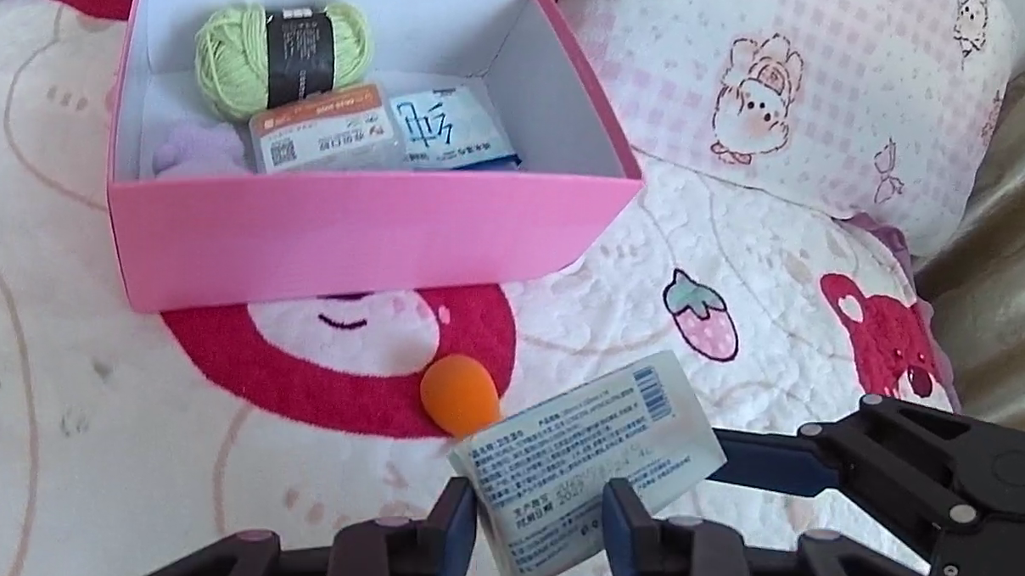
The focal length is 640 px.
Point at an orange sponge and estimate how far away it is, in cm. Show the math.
Pixel: (457, 394)
Endpoints: (424, 412), (492, 378)
Size in the image = √((492 - 424)² + (412 - 378)²) = 76 px
Physical size ≈ 4.2 cm
Distance from the camera = focal length · physical size / size in the image = 640 · 4.2 / 76 = 35.4 cm
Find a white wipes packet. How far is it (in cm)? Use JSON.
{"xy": [589, 462], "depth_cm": 16.0}
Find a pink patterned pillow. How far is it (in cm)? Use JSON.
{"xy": [803, 28], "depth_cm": 52.4}
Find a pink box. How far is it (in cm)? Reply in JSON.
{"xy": [379, 240], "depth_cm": 32.2}
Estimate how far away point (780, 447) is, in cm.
18.4
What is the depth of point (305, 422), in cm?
31.1
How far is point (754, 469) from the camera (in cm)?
19.0
